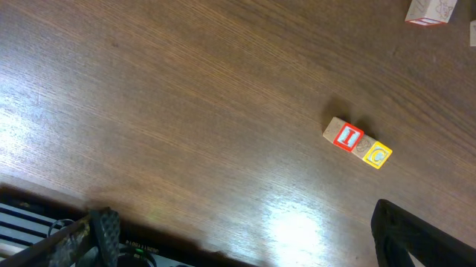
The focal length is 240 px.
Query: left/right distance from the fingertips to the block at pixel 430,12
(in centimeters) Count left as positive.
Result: -21
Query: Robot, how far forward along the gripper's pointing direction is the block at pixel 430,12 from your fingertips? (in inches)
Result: 9
